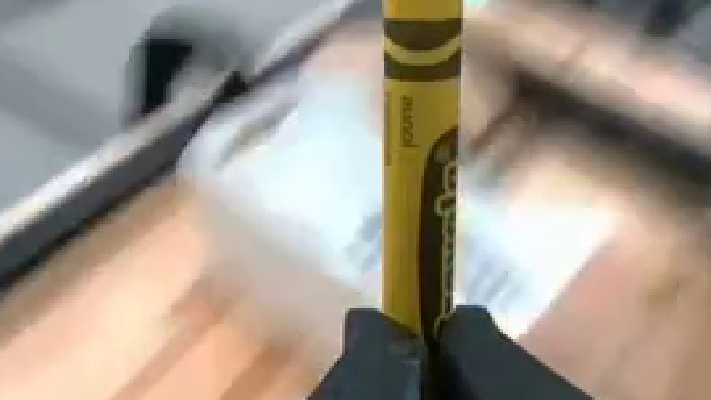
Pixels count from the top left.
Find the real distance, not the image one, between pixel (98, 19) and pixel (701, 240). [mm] About 2019 millimetres.
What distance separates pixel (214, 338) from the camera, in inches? About 17.8 inches.
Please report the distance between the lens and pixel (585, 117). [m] About 0.668 metres.
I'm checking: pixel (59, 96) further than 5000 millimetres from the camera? Nope.
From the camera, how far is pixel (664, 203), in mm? About 624 millimetres.
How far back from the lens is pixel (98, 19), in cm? About 230.9 centimetres.
